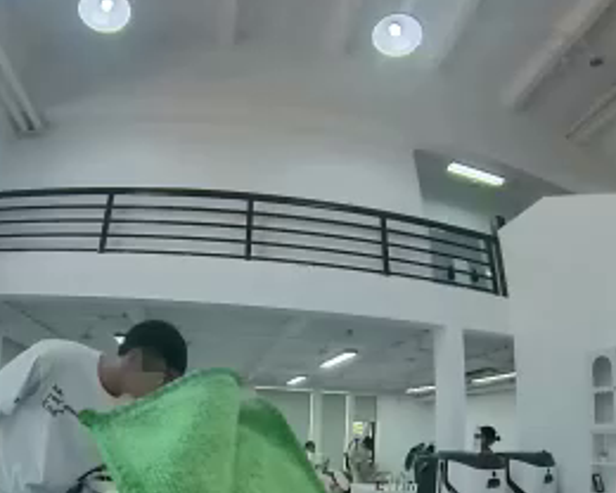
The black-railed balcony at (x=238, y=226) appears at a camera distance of 3.77 m.
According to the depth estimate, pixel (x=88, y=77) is 4.06 m from the camera.
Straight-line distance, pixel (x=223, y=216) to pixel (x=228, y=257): 0.55 m.
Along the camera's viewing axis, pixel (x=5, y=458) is 0.74 m out.
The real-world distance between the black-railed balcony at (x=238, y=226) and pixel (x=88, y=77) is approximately 2.77 m.
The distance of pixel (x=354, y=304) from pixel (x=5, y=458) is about 3.14 m.
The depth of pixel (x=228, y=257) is 3.45 m.
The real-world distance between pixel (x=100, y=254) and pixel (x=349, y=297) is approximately 2.42 m.
